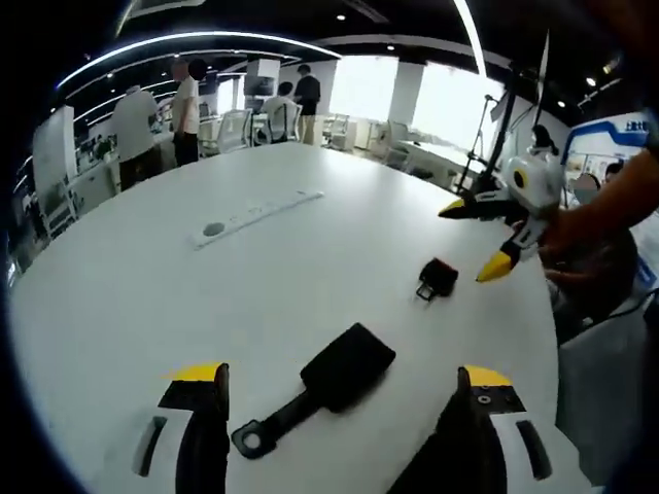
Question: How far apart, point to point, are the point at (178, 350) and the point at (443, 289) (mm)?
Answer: about 340 mm

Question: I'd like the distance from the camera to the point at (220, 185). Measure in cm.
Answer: about 47.5 cm

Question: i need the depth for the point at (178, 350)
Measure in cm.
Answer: about 16.5 cm

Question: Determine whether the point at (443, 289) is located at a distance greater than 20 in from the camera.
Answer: nope

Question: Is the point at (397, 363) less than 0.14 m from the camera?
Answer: nope

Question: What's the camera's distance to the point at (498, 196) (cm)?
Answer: about 25.2 cm

